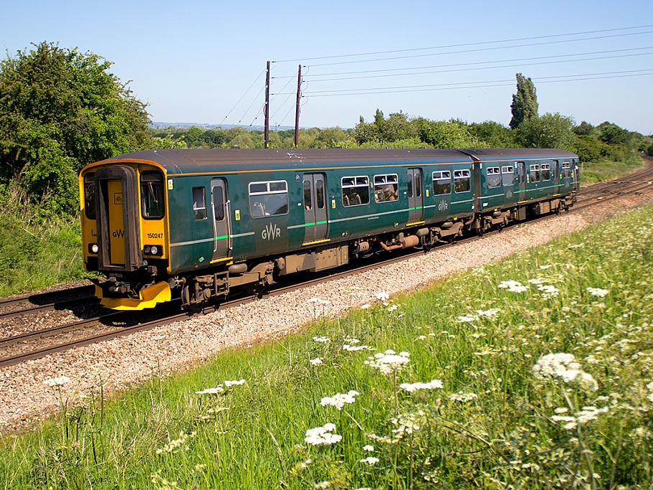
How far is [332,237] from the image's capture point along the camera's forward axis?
14.2 meters

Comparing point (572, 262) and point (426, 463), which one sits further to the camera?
point (572, 262)

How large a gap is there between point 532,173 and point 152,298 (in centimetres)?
1784

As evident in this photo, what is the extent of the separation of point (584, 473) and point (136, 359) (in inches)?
303

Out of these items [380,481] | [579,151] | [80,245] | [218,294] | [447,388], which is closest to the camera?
[380,481]

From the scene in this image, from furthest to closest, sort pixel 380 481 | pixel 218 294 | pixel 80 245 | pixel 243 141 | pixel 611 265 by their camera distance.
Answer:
pixel 243 141
pixel 80 245
pixel 218 294
pixel 611 265
pixel 380 481

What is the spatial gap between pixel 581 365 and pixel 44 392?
7145 millimetres

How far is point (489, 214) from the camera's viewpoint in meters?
21.8

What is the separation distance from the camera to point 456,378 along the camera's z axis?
4857 mm

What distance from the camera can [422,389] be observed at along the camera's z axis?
3.90 meters

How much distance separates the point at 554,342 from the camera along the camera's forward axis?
438 cm

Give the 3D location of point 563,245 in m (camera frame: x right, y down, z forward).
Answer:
(4.52, 0.01, 11.22)

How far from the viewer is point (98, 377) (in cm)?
861

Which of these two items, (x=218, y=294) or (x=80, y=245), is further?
(x=80, y=245)

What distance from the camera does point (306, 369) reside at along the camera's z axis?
20.7ft

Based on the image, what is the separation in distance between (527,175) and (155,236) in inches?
674

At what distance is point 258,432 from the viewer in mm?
4528

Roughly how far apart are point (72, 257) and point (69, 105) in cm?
712

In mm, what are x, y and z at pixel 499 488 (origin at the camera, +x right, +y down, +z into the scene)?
(850, 1193, 2883)

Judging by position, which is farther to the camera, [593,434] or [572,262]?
[572,262]

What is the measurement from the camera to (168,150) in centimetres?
1180

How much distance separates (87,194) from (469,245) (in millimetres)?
11688

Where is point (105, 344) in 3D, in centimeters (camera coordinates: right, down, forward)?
(-370, 166, 1000)
